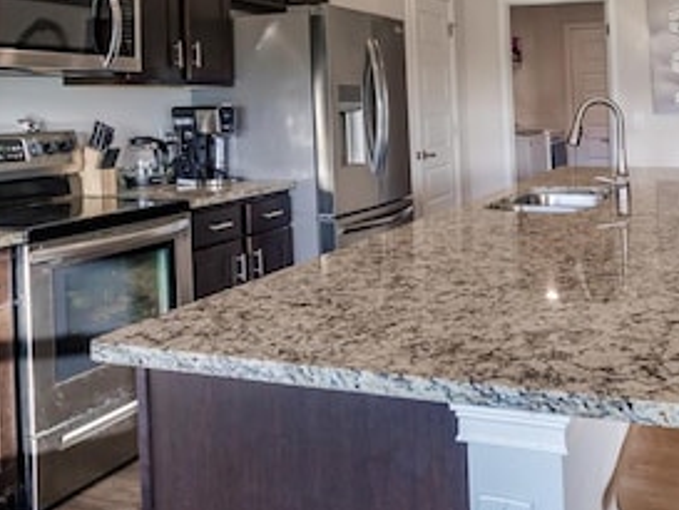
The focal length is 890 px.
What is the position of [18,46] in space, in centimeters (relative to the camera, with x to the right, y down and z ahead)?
(-105, -68, 288)

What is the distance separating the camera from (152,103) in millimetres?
4220

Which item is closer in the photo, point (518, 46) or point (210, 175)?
point (210, 175)

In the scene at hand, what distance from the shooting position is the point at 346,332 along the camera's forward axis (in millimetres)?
1135

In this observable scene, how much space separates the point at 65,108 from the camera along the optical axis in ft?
12.1

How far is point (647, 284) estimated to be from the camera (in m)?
1.41

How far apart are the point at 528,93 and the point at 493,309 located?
325 inches

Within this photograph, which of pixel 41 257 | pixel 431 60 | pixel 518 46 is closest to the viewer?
pixel 41 257

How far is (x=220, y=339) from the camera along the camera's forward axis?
3.69 ft

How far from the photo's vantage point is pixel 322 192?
13.4 feet

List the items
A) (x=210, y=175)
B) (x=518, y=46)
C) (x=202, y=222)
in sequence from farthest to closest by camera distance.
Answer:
(x=518, y=46) > (x=210, y=175) > (x=202, y=222)

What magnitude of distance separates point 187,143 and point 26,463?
182cm

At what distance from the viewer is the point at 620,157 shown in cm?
318

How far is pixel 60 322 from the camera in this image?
2.84m

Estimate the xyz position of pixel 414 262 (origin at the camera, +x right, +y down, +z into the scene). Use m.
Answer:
(0.14, 0.01, 1.69)

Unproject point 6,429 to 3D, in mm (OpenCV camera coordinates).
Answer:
(-985, 509, 2705)

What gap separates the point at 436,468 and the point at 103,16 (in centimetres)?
263

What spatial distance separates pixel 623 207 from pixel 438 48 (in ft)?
12.0

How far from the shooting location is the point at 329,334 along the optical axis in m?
1.12

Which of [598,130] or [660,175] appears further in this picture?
[598,130]

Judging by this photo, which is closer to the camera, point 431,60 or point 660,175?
point 660,175

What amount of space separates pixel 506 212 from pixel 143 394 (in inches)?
58.6

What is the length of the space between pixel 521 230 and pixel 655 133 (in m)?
4.53
